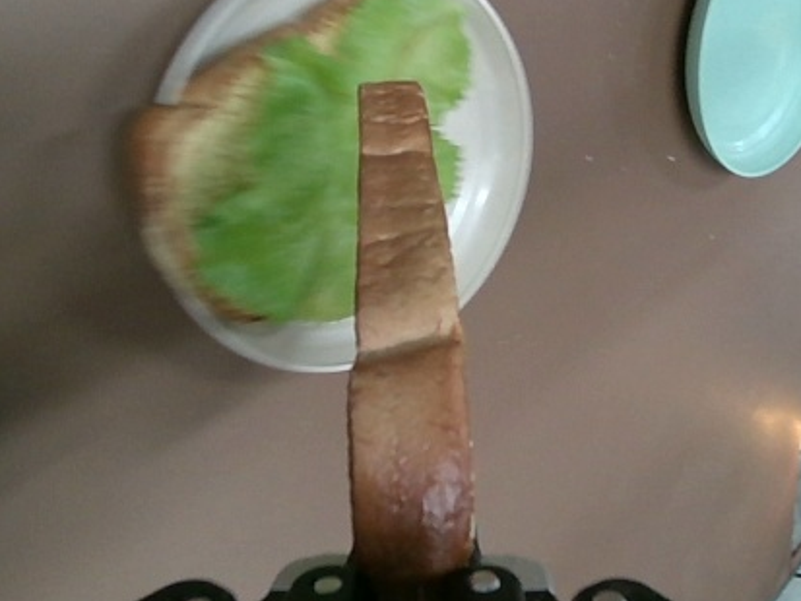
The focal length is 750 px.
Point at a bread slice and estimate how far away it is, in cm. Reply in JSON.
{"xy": [410, 444], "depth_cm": 12.2}
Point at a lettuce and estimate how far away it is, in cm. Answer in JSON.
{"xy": [276, 241], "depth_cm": 31.0}
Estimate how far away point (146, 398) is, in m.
0.34
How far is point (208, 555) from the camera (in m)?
0.38
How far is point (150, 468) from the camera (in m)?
0.35
